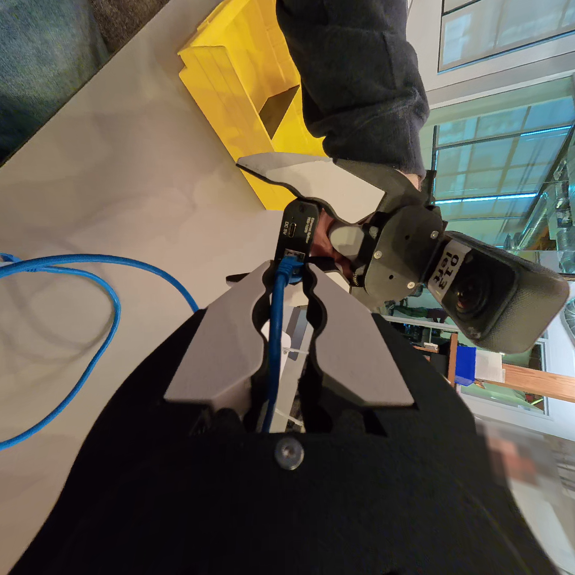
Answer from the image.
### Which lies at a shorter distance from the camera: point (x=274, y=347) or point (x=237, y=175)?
point (x=274, y=347)

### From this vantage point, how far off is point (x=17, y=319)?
roughly 9 in

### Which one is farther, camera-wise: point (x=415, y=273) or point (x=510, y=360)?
point (x=510, y=360)

